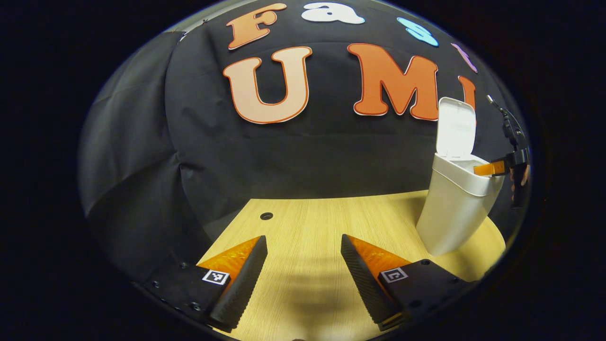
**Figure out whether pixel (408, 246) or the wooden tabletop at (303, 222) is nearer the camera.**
Pixel (408, 246)

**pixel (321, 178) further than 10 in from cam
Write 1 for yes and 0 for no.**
1

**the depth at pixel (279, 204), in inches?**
25.0 in

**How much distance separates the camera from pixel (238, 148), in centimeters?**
53.5 cm

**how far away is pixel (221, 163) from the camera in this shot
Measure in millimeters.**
553 mm

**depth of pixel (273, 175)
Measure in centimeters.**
59.3 cm

